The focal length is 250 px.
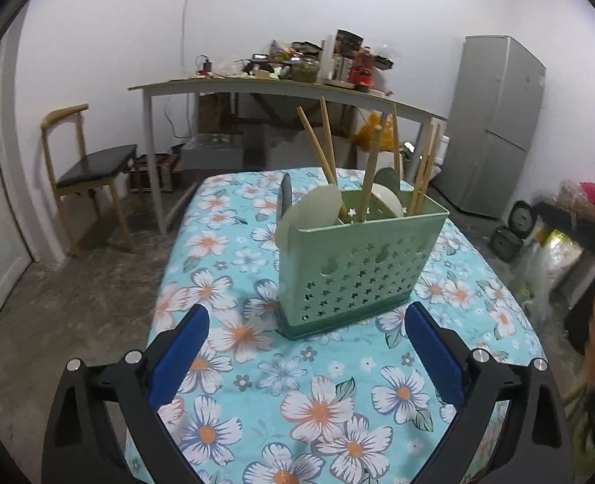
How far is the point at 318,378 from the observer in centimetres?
21.8

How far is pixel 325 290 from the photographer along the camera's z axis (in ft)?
0.755

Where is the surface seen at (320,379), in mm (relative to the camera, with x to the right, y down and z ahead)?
(21, 137, 217)

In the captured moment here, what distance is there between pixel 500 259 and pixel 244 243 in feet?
5.754

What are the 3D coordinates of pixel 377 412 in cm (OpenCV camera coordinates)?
(7.6, 16.7, 18.9)

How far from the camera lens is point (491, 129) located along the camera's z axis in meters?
1.276

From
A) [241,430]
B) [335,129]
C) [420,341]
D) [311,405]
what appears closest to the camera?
[420,341]

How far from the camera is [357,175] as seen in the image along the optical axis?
59.2 centimetres

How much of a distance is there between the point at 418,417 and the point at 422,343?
0.176m

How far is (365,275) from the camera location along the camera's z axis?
9.47 inches

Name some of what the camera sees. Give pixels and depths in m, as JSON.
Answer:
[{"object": "utensil holder", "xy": [358, 264], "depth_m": 0.225}, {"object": "tablecloth", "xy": [306, 404], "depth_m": 0.196}, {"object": "chopsticks", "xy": [330, 144], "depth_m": 0.230}]

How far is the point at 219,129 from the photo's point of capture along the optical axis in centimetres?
143.9

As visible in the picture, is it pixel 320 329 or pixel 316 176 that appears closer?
pixel 320 329

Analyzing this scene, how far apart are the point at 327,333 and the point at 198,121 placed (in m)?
1.606

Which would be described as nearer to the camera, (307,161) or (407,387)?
(407,387)

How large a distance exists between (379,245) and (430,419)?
197 millimetres

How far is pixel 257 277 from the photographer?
1.048 ft

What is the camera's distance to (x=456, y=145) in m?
1.719
